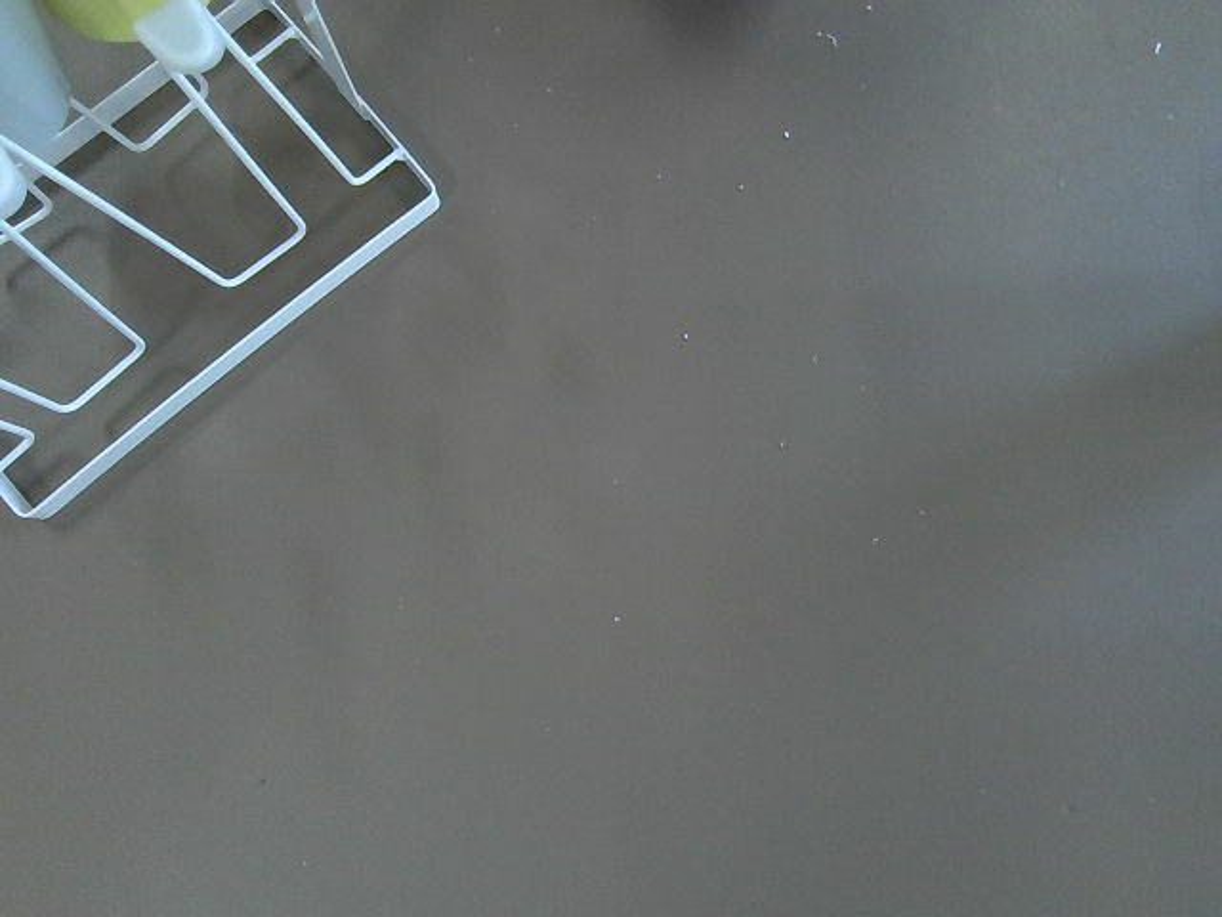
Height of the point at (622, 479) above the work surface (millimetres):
0
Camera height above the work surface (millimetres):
396
